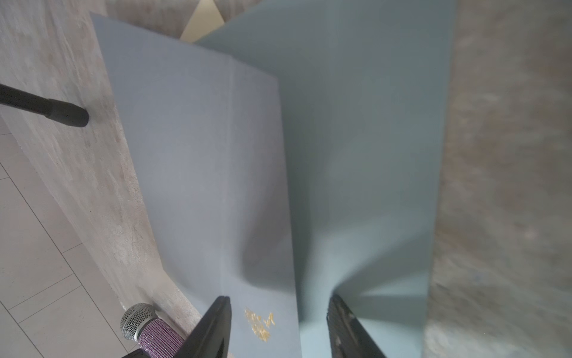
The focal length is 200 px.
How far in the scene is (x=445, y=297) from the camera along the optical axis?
7.4cm

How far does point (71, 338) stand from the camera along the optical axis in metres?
0.54

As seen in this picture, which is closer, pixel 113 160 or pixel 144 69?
pixel 144 69

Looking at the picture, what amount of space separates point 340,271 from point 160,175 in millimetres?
132

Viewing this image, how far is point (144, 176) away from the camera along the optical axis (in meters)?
0.17

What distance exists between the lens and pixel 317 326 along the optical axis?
0.12 m

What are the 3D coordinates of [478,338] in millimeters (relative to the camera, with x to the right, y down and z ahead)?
(74, 50, 73)

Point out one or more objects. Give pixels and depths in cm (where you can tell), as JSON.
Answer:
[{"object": "letter paper", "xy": [365, 155], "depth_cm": 6.8}, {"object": "envelope", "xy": [191, 155], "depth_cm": 10.3}, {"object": "emblem", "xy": [260, 322]}]

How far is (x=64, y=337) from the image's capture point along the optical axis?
1.734ft

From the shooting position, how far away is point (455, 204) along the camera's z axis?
6.1 cm

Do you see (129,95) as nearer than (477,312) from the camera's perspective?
No

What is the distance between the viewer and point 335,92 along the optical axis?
6.4cm

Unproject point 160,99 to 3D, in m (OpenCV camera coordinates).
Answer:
(-0.060, -0.044, 0.104)

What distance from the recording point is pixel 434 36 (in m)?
0.05

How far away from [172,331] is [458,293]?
1.239 ft

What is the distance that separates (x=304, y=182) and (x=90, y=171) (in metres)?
0.30

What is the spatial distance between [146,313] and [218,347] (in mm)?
346

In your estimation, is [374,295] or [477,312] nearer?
[477,312]
